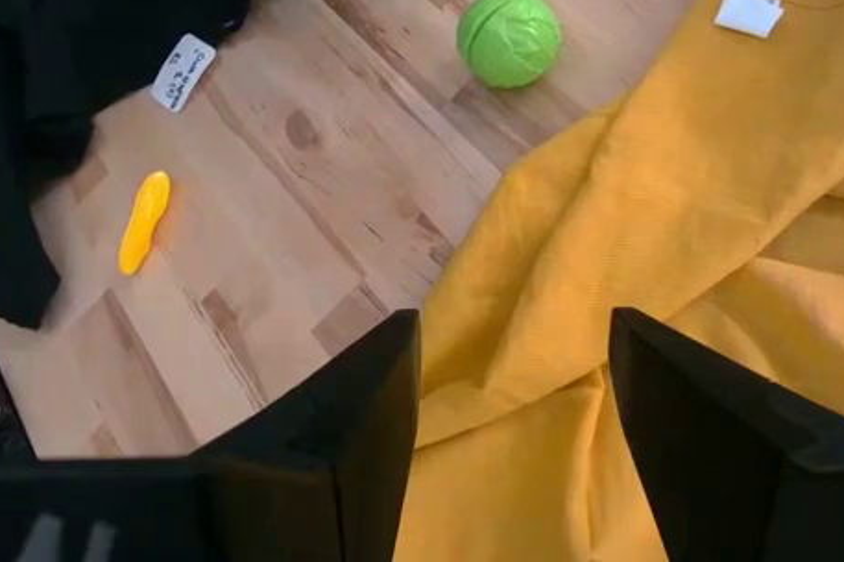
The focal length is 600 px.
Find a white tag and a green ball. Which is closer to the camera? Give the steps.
White tag: at (192, 54), depth: about 40.0 cm
Green ball: at (510, 28), depth: about 29.0 cm
Depths: 29.0 < 40.0
Closer: green ball
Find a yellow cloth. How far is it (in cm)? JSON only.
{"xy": [723, 204], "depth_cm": 25.8}
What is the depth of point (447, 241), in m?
0.313
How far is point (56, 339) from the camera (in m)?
0.374
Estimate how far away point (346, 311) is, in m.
0.320
